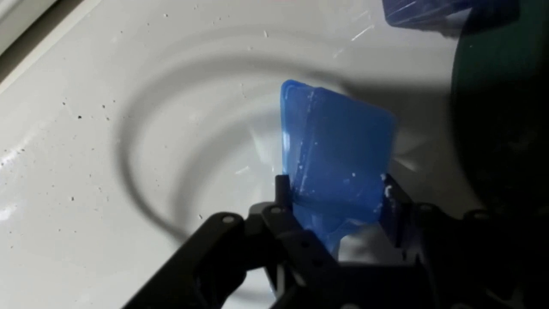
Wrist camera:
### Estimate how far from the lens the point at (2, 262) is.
Roughly 162 mm.

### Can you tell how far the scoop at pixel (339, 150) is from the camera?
It's 147 mm away.

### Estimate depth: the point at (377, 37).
It's about 217 mm away.

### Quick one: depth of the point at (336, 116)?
The point at (336, 116) sits about 149 mm away.

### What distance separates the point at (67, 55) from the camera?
Around 166 mm.

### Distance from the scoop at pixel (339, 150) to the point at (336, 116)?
About 16 mm.

